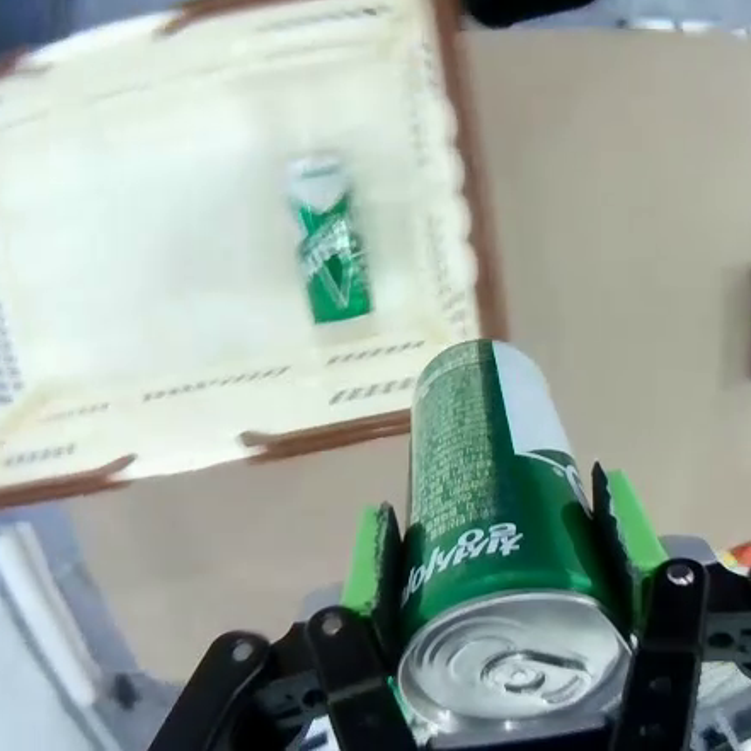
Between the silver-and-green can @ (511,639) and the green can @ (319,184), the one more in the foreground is the silver-and-green can.
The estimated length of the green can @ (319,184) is five inches.
